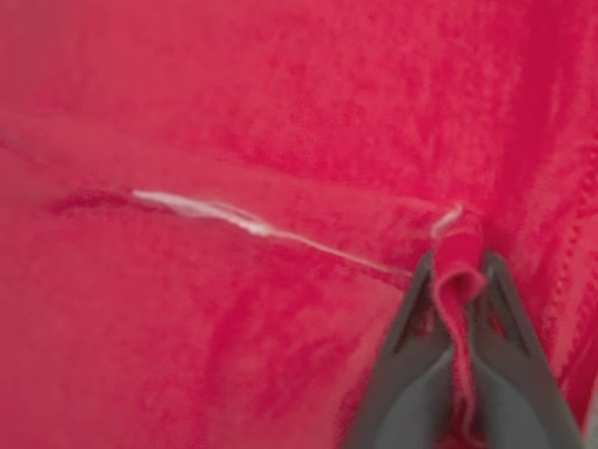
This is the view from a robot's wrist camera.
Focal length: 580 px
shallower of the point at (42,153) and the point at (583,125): point at (583,125)
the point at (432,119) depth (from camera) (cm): 10.4
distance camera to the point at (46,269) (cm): 13.0
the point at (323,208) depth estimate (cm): 10.7
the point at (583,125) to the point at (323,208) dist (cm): 4.8
